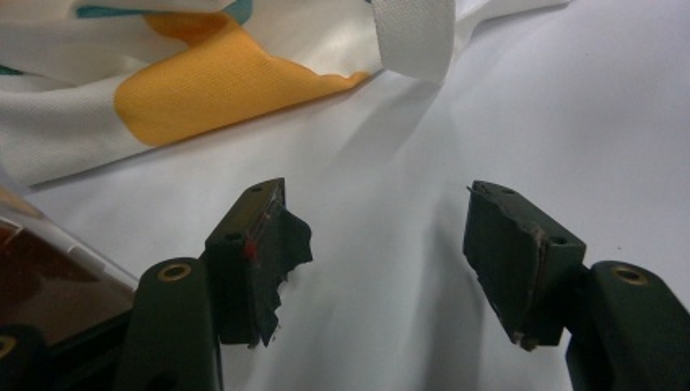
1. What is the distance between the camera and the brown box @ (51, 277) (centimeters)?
Approx. 6.3 centimeters.
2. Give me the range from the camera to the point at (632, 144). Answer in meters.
Approx. 0.140 meters.
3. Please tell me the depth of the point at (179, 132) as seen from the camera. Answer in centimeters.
Approx. 13.9 centimeters.
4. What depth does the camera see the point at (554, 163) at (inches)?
Approx. 5.4 inches.
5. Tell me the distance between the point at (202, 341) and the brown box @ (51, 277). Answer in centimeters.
Approx. 3.6 centimeters.
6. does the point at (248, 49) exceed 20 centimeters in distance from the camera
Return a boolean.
False
